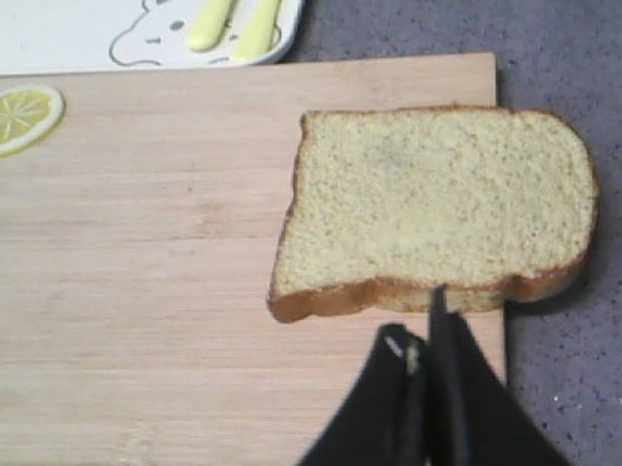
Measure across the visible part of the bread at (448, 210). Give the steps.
Physical size ~ 13.9 cm
Opposite edges: (285, 217), (596, 204)
Size in pixels = sqrt((596 - 285)**2 + (217 - 204)**2) = 311 px
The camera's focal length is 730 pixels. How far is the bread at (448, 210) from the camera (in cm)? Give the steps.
Depth = focal length * physical size / size in pixels = 730 * 13.9 / 311 = 32.6 cm
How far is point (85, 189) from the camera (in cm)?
38.4
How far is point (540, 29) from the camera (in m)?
0.454
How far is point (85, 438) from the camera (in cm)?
29.3
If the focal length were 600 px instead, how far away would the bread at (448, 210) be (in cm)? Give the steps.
Depth = focal length * physical size / size in pixels = 600 * 13.9 / 311 = 26.8 cm
